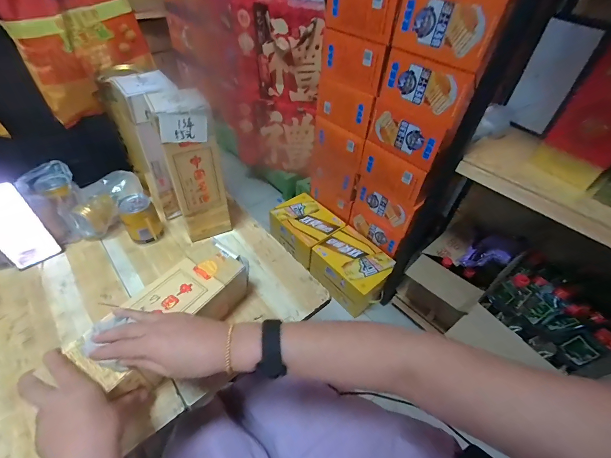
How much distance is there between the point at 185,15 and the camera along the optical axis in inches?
64.69

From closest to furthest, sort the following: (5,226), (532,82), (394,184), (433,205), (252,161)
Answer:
1. (5,226)
2. (532,82)
3. (394,184)
4. (433,205)
5. (252,161)

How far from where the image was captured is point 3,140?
1.968 ft

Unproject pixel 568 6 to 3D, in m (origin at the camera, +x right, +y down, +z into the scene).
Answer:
(0.532, -0.450, 0.597)

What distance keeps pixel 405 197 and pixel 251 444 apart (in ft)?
2.53

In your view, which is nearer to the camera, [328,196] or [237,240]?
[237,240]

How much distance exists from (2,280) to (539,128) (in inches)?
48.26

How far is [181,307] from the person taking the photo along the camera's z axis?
42.8cm

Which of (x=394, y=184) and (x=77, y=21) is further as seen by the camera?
(x=394, y=184)

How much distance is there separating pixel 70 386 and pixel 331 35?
0.99m

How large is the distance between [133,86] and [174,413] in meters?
0.52

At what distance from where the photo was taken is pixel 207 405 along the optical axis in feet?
1.80

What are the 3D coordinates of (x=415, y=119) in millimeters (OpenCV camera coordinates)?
(299, -300, 804)

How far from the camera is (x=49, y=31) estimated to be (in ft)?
1.71

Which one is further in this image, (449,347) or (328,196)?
(328,196)

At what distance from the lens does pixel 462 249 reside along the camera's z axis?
91.0 cm

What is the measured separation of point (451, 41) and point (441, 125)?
7.32 inches

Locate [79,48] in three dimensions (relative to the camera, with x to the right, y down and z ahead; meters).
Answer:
(-0.441, -0.352, 0.575)

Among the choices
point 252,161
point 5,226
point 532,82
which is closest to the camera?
point 5,226

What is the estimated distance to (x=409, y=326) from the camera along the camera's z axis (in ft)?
3.62

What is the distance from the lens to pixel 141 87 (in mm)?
506

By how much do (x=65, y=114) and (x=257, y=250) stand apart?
0.49 meters

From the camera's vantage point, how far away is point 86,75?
22.80 inches
